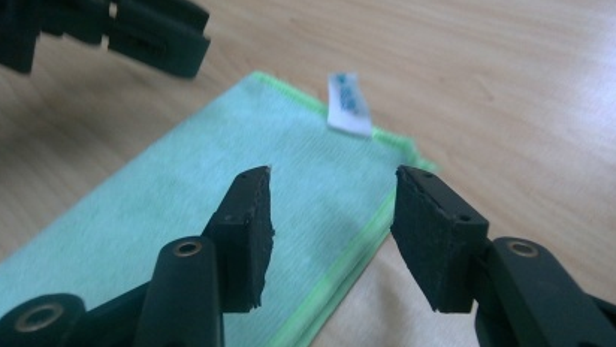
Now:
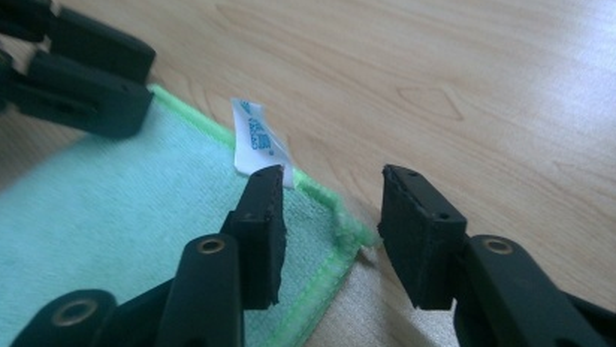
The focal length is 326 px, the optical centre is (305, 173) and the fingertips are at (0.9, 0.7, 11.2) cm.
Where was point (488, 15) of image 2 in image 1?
[512, 26]
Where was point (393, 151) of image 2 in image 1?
[440, 121]
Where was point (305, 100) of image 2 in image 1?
[369, 86]
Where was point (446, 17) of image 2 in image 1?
[477, 27]
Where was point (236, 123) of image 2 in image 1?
[331, 92]
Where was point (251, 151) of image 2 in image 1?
[341, 112]
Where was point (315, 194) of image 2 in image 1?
[389, 140]
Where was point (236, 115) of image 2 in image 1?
[331, 86]
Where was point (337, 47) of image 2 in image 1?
[391, 49]
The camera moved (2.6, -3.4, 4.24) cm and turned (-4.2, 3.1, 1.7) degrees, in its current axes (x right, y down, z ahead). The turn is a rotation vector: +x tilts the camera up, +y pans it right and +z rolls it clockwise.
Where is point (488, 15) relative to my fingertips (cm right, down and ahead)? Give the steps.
Same point in image 1: (512, 26)
Lens distortion: small, but there's too little parallax to triangulate reliably
Depth by eye ~ 17.4 cm
Right of the camera = (x - centre x) * depth / focal length = (488 - 305) * 17.4 / 326 = 9.8 cm
Down from the camera = (y - centre y) * depth / focal length = (15 - 173) * 17.4 / 326 = -8.4 cm
From the fingertips = (right, down, depth) - fingertips = (9.8, -8.4, 17.4) - (0.9, 0.7, 11.2) = (8.9, -9.1, 6.2) cm
Is that point where the fingertips would close? no
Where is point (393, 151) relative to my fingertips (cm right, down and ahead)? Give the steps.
Same point in image 1: (440, 121)
Lens distortion: small
With the camera's turn undone = (440, 121) rotated by (4.2, -3.1, -1.7) degrees = (420, 94)
Disparity in y = 94 - 151 = -57 px
Pixels from centre = 94 - 173 = -79 px
Depth = (focal length * move down - pixels from centre * move ahead) / disparity = (326 * (-3.4) - (-79) * 4.24) / (-57) = (-1108.4 - (-334.96)) / (-57) = -773.44 / (-57) = 13.6 cm
Right of the camera = (x - centre x) * depth / focal length = (393 - 305) * 13.6 / 326 = 3.7 cm
Down from the camera = (y - centre y) * depth / focal length = (151 - 173) * 13.6 / 326 = -0.9 cm
From the fingertips = (right, down, depth) - fingertips = (3.7, -0.9, 13.6) - (0.9, 0.7, 11.2) = (2.8, -1.6, 2.4) cm
Is that point where the fingertips would close? no
